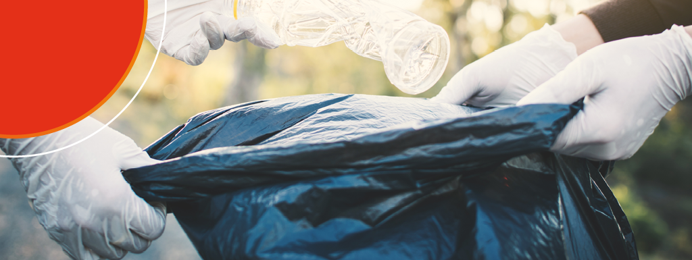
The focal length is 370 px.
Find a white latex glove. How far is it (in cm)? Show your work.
Location: (510, 71)
Edges: (432, 100), (572, 44)
Size in the image = √((572 − 432)² + (100 − 44)²) = 151 px
True size ≈ 15.0 cm
Depth = focal length × true size ÷ size in the image = 370 × 15.0 ÷ 151 = 36.8 cm
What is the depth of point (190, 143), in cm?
29.2
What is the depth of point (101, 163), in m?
0.244
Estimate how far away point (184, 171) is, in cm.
23.5
